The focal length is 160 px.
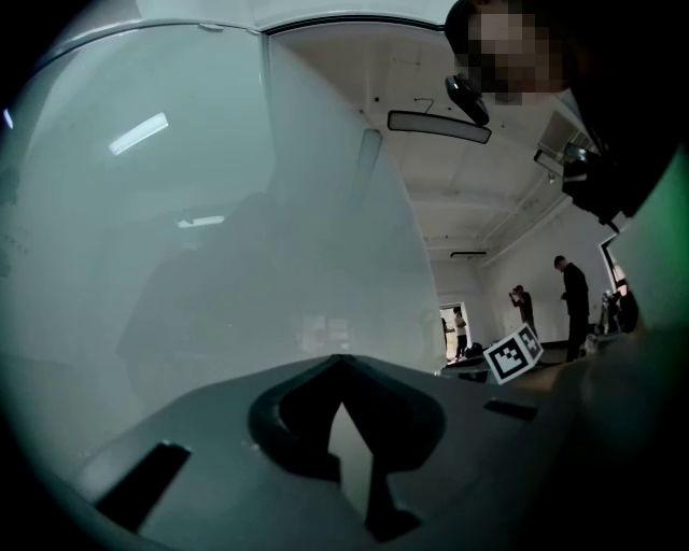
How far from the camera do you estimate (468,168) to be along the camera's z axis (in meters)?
2.306

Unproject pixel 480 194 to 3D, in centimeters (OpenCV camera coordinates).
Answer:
(297.3, -181.0, 277.2)

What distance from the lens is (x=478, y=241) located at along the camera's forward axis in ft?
13.478

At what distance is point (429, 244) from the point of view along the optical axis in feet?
14.217

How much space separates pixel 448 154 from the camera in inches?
84.45

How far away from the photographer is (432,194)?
299.1 centimetres

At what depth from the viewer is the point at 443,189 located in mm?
2856

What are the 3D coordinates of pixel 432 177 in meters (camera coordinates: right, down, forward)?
(1.631, -1.889, 2.614)

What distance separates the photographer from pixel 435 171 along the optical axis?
2.498m

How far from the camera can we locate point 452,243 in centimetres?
425.9

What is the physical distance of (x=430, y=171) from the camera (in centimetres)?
251.4

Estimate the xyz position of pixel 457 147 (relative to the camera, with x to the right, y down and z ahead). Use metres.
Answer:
(1.865, -2.168, 2.003)
